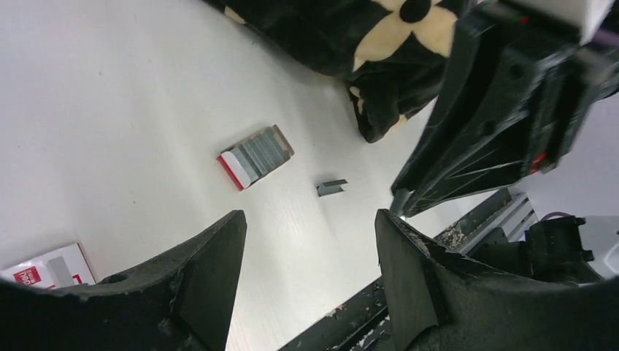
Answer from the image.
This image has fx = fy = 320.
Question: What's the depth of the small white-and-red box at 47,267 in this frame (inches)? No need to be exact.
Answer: Its depth is about 8 inches.

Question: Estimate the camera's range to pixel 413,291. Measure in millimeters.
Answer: Around 95 millimeters.

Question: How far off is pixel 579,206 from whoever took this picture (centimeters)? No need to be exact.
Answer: 66 centimeters from the camera.

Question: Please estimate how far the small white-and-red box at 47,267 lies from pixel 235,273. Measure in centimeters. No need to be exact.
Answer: It comes to 15 centimeters.

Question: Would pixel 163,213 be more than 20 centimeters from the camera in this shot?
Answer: yes

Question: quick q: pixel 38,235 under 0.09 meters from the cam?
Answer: no

